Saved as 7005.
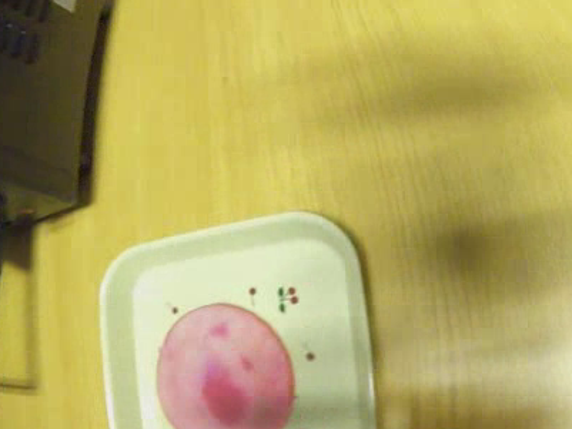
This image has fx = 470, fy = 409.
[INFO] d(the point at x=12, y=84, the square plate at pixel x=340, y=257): 22 centimeters
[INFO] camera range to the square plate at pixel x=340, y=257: 21 centimeters
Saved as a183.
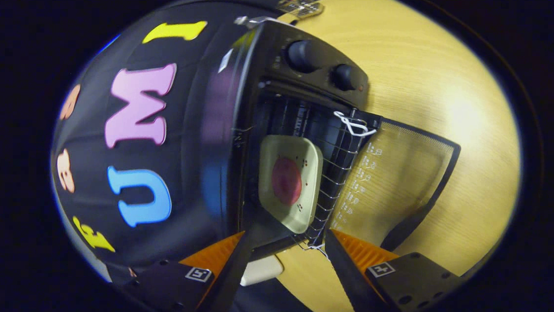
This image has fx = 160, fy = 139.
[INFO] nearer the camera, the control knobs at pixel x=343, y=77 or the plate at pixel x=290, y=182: the control knobs
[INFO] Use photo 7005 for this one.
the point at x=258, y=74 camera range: 26 centimeters
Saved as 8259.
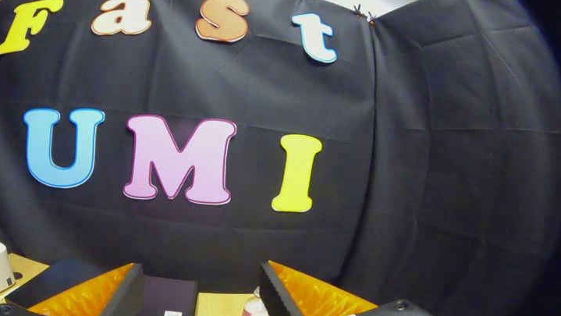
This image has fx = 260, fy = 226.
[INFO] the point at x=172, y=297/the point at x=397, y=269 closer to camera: the point at x=172, y=297
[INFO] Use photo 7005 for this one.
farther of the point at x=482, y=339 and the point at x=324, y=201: the point at x=324, y=201
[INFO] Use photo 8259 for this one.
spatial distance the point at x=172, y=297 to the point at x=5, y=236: 91 centimeters
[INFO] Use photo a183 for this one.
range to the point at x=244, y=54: 11 centimeters
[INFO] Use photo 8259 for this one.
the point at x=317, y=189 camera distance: 101 centimeters
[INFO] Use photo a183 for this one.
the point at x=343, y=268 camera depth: 8 centimeters
